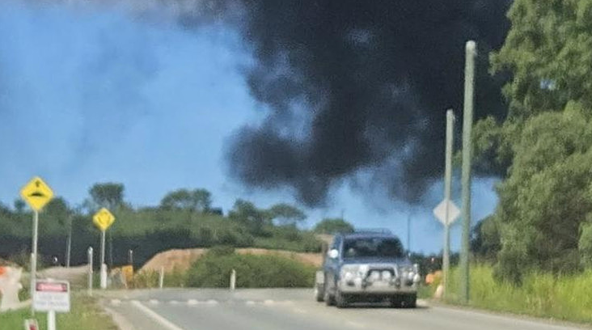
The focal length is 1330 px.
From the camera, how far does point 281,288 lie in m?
64.3

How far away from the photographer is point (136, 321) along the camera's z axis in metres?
28.6

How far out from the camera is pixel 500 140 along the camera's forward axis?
51974 millimetres

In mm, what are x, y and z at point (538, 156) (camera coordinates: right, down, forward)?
(7990, -280, 43852)

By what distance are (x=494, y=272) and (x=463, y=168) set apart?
14.1ft

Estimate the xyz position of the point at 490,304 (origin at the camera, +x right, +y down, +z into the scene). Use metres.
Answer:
(5.39, 3.87, 36.92)

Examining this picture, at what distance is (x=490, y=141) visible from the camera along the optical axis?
52.3 m

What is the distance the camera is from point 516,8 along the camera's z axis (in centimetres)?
4907

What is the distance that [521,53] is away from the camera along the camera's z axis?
48.3 m

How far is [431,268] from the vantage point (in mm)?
59352

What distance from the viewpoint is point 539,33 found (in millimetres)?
48217

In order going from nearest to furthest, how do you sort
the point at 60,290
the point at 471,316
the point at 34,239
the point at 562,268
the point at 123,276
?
the point at 60,290, the point at 34,239, the point at 471,316, the point at 562,268, the point at 123,276

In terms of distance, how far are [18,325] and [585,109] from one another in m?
25.2

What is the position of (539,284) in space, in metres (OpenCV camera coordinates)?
(6.51, 3.19, 35.61)

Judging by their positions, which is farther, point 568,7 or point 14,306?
point 568,7

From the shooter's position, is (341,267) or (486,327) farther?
(341,267)

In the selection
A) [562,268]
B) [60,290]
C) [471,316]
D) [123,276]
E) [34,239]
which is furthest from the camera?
[123,276]

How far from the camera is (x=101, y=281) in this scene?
5601 cm

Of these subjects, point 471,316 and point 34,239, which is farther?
point 471,316

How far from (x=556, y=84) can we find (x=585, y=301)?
1734 centimetres

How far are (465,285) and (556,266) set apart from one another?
6.49 meters

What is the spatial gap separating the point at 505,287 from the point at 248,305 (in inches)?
318

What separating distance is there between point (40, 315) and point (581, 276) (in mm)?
13707
